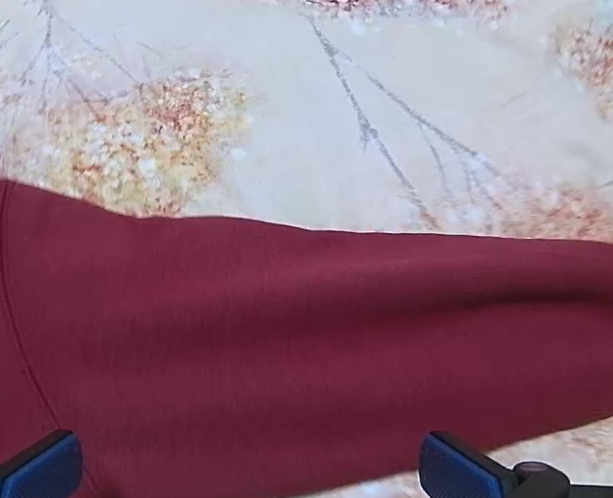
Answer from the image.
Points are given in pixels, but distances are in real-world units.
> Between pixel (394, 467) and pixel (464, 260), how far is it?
0.109 m
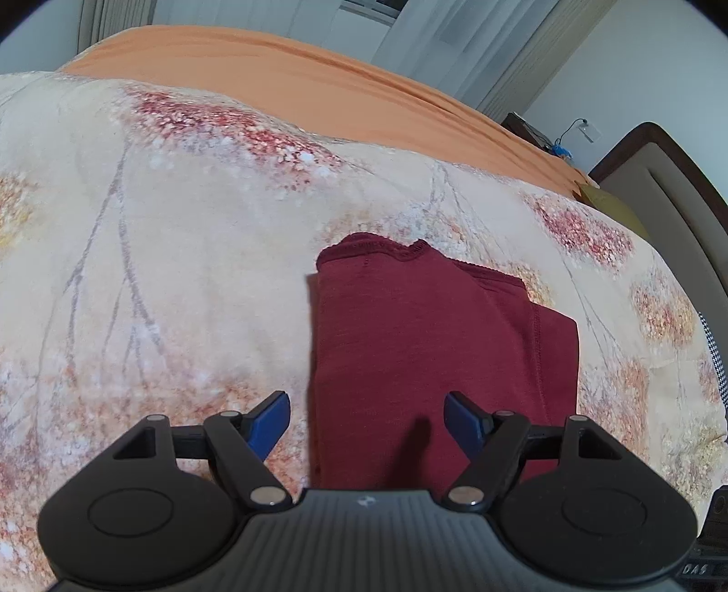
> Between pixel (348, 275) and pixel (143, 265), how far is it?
0.135 m
